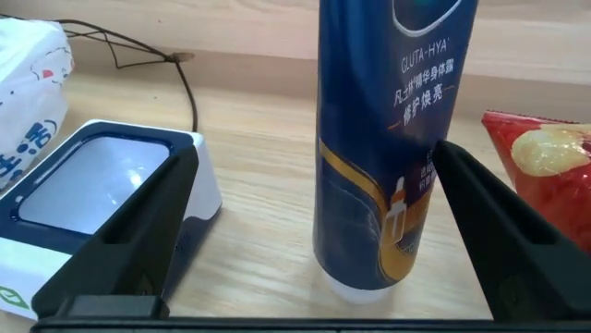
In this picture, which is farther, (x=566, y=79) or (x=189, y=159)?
(x=566, y=79)

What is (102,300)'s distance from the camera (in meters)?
0.061

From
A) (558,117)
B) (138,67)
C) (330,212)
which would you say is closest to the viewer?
(330,212)

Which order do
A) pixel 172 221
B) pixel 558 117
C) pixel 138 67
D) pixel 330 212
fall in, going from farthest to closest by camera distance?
pixel 138 67 > pixel 558 117 > pixel 330 212 > pixel 172 221

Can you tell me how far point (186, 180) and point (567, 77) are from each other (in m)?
0.491

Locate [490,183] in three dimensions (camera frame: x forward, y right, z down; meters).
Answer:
(0.092, 0.060, 0.005)

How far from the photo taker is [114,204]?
162mm

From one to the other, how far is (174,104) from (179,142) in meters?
0.212

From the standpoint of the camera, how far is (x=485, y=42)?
1.267 feet

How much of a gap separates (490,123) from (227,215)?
20.8 centimetres

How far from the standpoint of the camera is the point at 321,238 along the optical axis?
0.146m

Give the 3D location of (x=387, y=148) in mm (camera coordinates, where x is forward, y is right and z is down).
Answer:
(107, 33, -7)

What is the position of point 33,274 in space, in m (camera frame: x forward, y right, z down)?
(0.142, -0.122, 0.050)

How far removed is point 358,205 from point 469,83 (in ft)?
1.196

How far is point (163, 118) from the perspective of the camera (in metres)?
0.353

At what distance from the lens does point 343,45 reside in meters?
0.092

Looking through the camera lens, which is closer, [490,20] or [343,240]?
[343,240]

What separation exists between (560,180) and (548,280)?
13.9cm

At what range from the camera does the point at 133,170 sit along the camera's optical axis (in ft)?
0.589

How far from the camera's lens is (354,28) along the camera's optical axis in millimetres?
88

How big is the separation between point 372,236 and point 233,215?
13.5cm

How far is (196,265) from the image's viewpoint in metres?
0.203

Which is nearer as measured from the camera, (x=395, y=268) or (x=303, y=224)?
(x=395, y=268)
